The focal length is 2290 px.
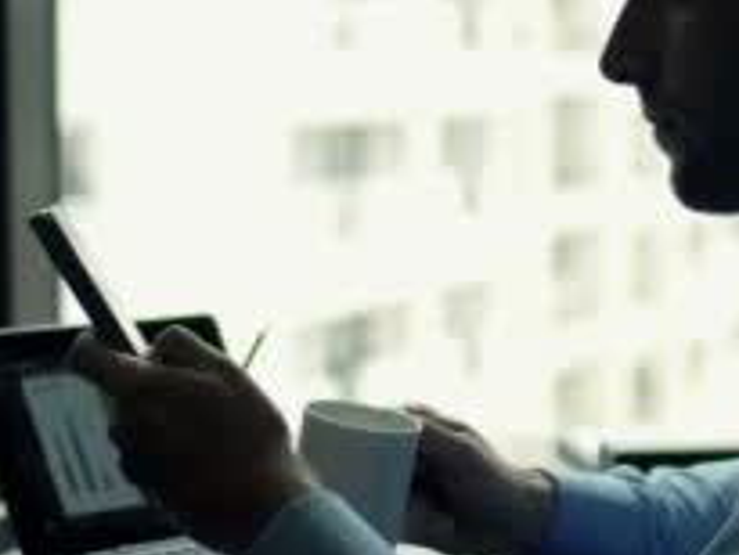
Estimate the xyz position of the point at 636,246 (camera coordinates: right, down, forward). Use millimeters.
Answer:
(336, -39, 2875)

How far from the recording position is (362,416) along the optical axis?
1299 mm

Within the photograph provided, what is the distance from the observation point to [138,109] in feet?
9.68

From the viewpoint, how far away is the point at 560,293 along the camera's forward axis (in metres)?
2.91

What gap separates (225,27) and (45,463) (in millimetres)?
1418

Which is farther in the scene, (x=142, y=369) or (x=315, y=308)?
(x=315, y=308)

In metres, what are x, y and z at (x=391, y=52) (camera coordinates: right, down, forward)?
(0.03, -0.28, 2.88)

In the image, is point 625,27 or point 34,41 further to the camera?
point 34,41

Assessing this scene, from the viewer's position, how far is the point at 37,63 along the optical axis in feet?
9.12

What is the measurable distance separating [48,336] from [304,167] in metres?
1.32

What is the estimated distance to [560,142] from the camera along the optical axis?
2857mm

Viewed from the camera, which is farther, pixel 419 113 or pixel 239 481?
pixel 419 113

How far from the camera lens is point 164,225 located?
2.94 m

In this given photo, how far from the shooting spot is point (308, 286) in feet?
9.58

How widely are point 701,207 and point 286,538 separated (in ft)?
1.10

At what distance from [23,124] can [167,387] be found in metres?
1.65

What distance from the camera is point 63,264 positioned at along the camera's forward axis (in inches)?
50.3

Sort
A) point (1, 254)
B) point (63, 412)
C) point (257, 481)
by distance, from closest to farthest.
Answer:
1. point (257, 481)
2. point (63, 412)
3. point (1, 254)

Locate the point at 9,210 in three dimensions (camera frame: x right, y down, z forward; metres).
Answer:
(-0.42, -0.08, 2.72)

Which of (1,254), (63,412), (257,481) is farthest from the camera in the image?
(1,254)

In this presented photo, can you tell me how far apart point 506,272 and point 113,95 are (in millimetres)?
542

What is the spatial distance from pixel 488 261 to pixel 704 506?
1.41 m

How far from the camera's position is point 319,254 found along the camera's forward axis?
2916mm
